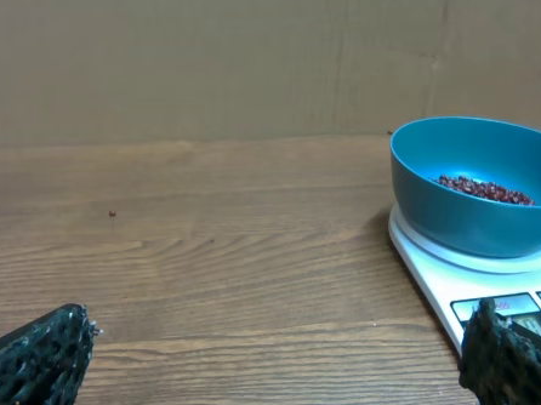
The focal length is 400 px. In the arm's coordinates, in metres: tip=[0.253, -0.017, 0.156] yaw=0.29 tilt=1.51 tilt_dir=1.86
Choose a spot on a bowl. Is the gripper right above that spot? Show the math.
Bowl: at (483, 149)
Going straight down, the gripper lands: below the image
Gap right in the image: about 0.208 m
Gap up in the image: about 0.304 m
Image right, in the arm's axes = (cos(yaw), sin(yaw)) = (cos(0.29), sin(0.29)) = (0.958, 0.286)
Image up, in the arm's axes = (-sin(yaw), cos(yaw)) = (-0.286, 0.958)
Move = gap right * image right + gap up * image up = 0.208 * (0.958, 0.286) + 0.304 * (-0.286, 0.958) = (0.112, 0.351) m
Target = tip + move = (0.253, -0.017) + (0.112, 0.351) = (0.365, 0.334) m
Distance to move = sqrt(0.112^2 + 0.351^2) = 0.368 m
Lined up (within 0.02 m)? 0.368 >= 0.02, so no
